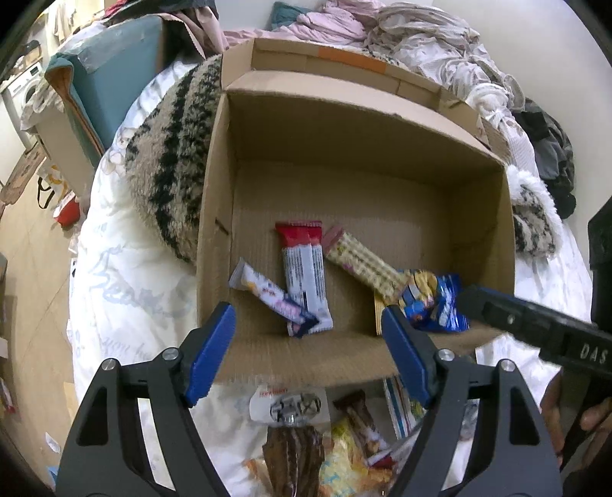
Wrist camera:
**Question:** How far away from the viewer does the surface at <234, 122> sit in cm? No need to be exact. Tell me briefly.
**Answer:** 15 cm, roughly.

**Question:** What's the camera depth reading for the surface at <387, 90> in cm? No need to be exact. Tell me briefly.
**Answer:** It's roughly 27 cm from the lens.

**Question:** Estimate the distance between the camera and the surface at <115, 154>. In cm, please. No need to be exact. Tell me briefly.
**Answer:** 28 cm, roughly.

